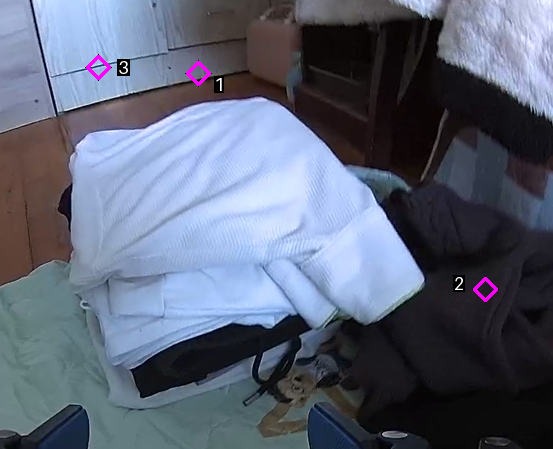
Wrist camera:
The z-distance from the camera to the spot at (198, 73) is 1.58 meters.
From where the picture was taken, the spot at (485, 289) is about 0.41 meters away.
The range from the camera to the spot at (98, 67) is 1.39 meters.
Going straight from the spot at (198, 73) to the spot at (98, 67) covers 0.35 meters.
